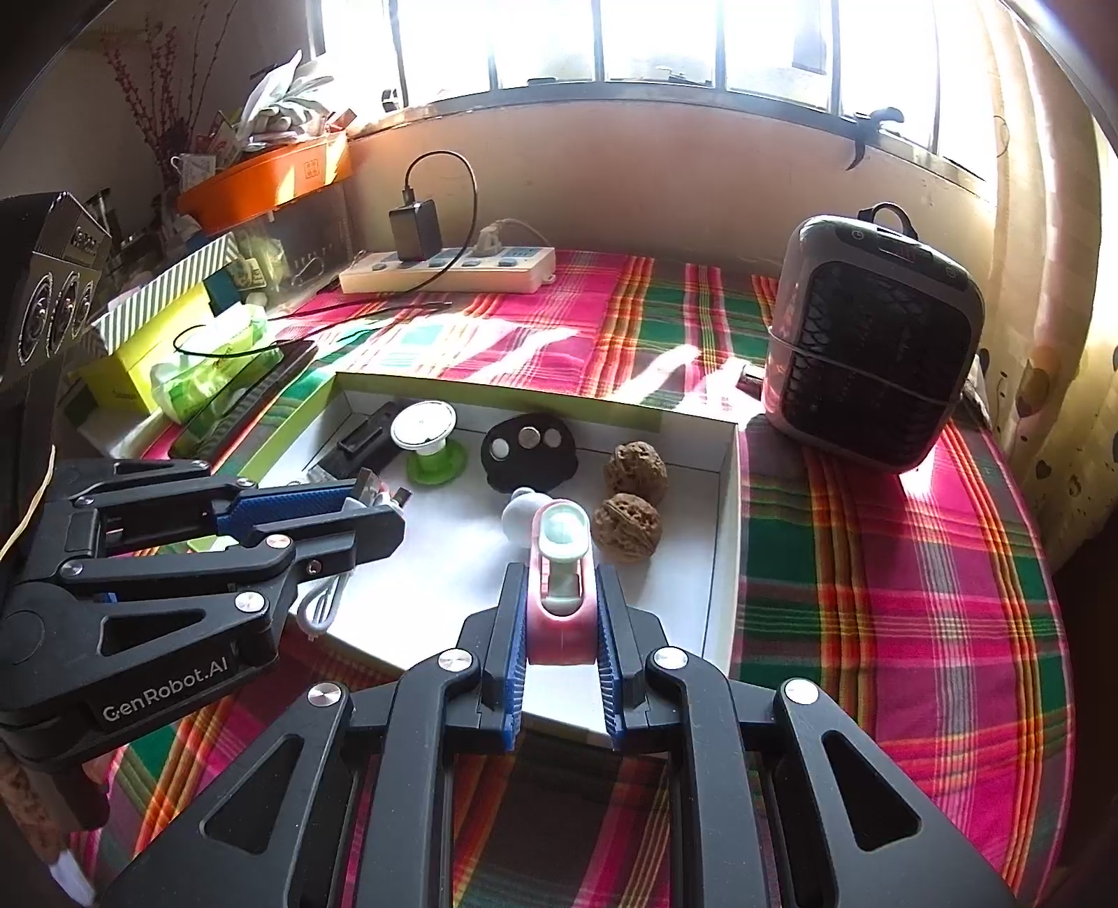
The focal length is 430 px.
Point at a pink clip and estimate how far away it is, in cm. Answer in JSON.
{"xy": [560, 566], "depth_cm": 11.2}
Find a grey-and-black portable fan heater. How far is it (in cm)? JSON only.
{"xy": [875, 329], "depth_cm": 15.6}
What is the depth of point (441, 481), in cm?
21.7
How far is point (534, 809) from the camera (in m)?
0.12
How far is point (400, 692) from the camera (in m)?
0.07
